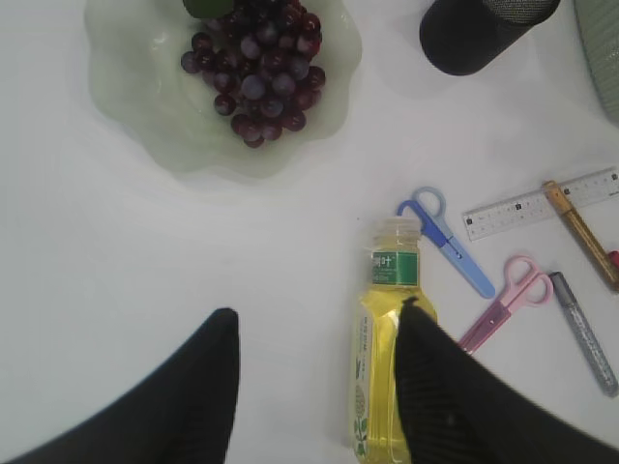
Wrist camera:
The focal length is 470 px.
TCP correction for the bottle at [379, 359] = Right 0.05 m, down 0.17 m.
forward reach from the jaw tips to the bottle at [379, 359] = 0.21 m.
